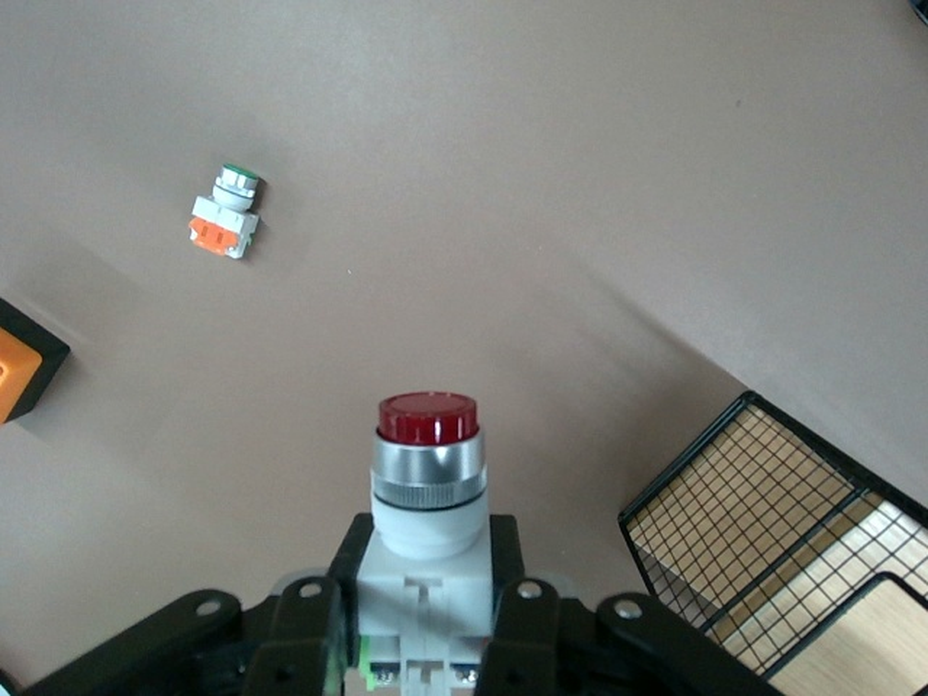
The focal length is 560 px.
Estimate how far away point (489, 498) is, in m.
0.49
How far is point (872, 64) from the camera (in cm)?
39.4
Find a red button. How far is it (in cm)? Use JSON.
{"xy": [429, 419], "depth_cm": 12.8}
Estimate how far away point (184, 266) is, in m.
0.44
